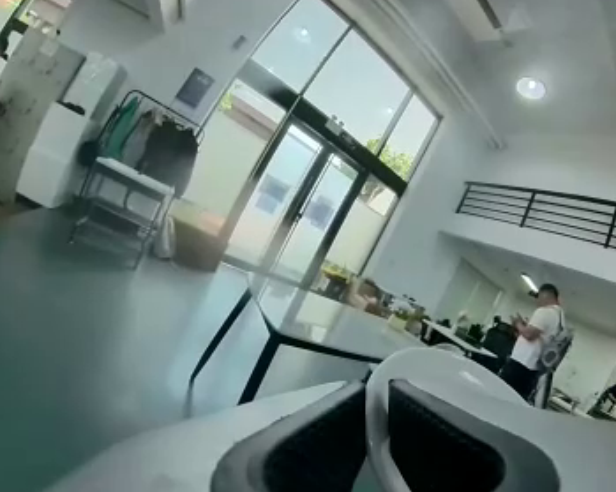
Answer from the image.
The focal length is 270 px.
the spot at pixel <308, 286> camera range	178 in
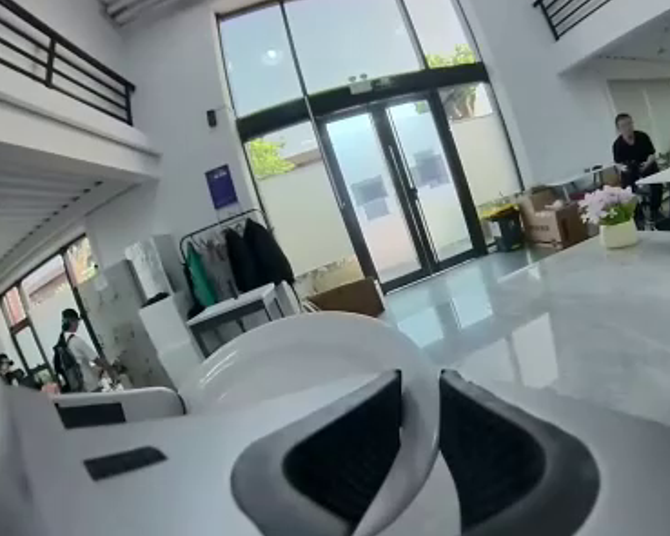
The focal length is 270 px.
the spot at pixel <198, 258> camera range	116 in
